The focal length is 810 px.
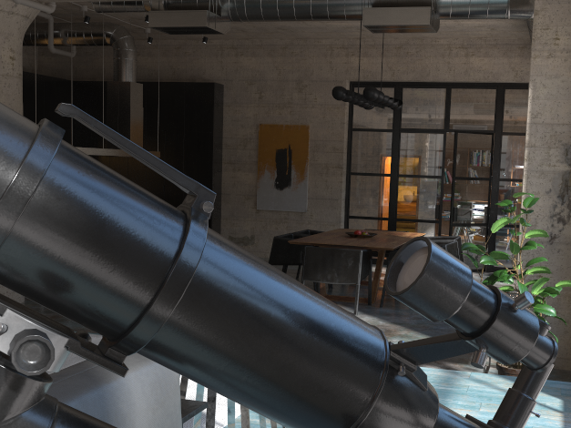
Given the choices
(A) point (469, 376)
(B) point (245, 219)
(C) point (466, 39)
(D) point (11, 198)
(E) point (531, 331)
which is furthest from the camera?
(B) point (245, 219)

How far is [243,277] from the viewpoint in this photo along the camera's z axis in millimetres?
531

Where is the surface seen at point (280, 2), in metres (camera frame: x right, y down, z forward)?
(-0.04, -2.18, 8.50)

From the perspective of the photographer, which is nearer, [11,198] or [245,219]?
[11,198]

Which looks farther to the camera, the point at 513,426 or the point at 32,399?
the point at 513,426

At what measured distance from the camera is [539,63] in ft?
22.2

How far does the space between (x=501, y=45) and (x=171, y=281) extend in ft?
43.3

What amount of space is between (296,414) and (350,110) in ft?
44.7

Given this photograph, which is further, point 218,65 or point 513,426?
point 218,65

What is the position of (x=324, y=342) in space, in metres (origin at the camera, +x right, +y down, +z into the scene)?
(0.03, 0.09, 0.55)

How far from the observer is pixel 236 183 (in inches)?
572

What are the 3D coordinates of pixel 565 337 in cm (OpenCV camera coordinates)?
(241, 106, 680)

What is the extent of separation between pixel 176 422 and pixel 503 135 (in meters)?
11.8

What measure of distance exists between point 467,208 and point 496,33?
2791 mm

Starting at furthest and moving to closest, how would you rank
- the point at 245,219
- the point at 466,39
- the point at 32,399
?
the point at 245,219, the point at 466,39, the point at 32,399

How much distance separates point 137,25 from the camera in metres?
13.3

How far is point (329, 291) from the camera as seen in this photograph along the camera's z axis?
1076 cm

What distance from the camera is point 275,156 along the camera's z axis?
1423 cm

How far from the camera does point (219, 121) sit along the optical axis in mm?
14380

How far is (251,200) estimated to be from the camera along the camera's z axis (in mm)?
14447

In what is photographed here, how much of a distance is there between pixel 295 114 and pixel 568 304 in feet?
26.5

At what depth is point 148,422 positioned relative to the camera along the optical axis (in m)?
2.11

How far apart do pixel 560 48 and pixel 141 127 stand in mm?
7210
